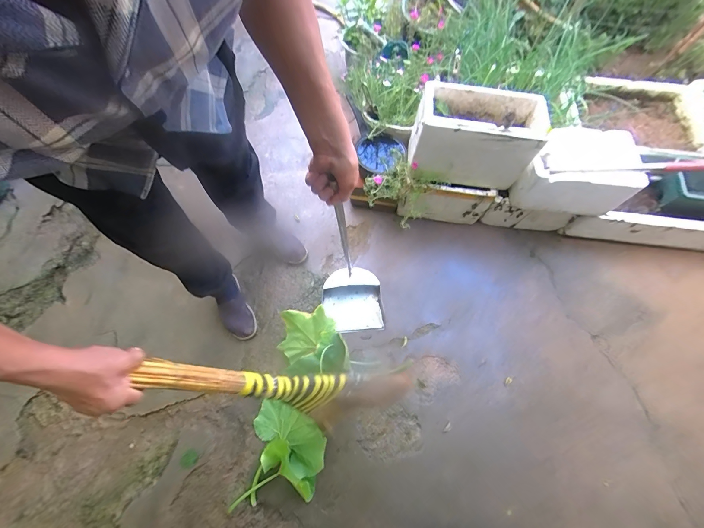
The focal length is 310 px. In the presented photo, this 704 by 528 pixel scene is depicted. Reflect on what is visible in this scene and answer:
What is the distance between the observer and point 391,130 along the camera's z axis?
1.153 metres

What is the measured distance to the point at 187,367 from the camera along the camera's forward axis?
50.1cm

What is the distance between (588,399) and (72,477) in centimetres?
166.1

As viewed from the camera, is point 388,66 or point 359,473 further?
point 388,66

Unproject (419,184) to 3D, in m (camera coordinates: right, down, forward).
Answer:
(0.242, -0.283, 1.093)

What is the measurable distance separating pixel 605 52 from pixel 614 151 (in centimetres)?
55.3

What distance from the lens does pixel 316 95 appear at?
42.5 cm

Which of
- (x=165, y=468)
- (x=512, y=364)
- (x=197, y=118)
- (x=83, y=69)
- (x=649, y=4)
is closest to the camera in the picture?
(x=83, y=69)

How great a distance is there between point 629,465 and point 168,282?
1692 mm

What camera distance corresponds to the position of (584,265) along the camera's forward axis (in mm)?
1248

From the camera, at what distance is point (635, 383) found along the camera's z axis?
105.6 cm

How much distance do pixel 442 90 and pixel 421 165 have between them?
227mm

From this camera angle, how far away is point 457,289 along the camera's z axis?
1.195 metres

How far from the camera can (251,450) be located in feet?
3.149

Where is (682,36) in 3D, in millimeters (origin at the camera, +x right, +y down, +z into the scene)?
(1405, -968, 1298)

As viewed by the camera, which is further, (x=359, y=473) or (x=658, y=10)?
(x=658, y=10)

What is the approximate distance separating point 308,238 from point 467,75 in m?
0.835

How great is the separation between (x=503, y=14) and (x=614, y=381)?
4.504ft

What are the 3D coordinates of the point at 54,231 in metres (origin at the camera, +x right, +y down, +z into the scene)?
(-1.176, -0.127, 1.208)

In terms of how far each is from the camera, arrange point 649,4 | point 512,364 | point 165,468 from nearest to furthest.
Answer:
point 165,468 → point 512,364 → point 649,4

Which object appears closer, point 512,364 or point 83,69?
point 83,69

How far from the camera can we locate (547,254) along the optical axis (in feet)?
4.192

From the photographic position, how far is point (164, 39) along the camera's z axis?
9.16 inches
